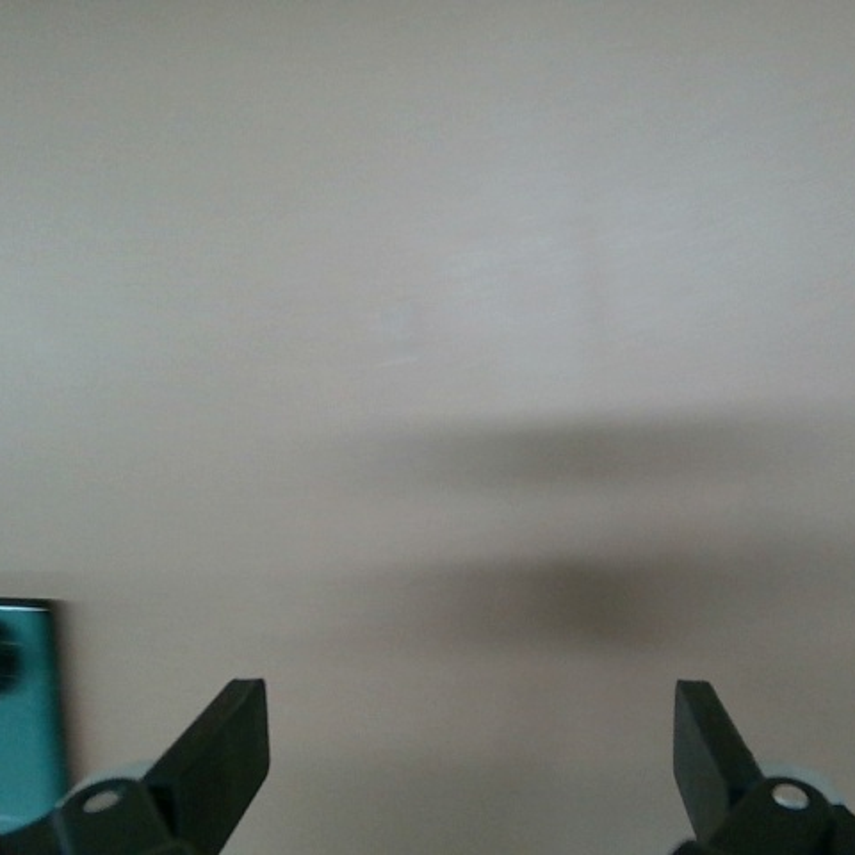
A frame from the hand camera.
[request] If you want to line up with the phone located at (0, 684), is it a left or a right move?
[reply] left
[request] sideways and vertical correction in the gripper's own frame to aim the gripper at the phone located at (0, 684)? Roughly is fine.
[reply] left 11 in / down 4 in
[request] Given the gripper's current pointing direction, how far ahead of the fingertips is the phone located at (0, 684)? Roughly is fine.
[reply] 8 in
